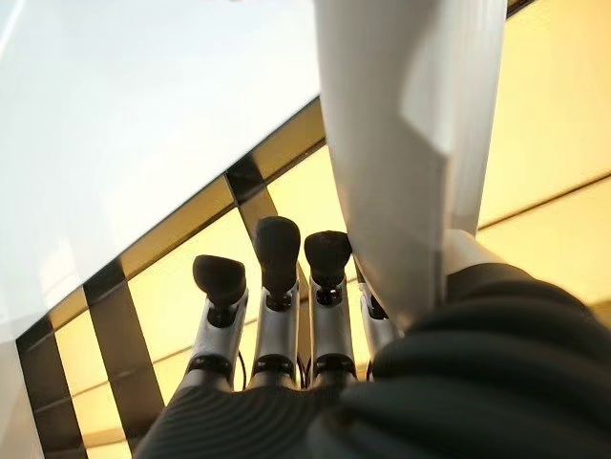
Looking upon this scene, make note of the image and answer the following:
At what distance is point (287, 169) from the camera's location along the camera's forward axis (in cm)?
50.2

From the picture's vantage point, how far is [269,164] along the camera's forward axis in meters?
0.504

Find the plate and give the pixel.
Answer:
(410, 142)

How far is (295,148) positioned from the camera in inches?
18.92
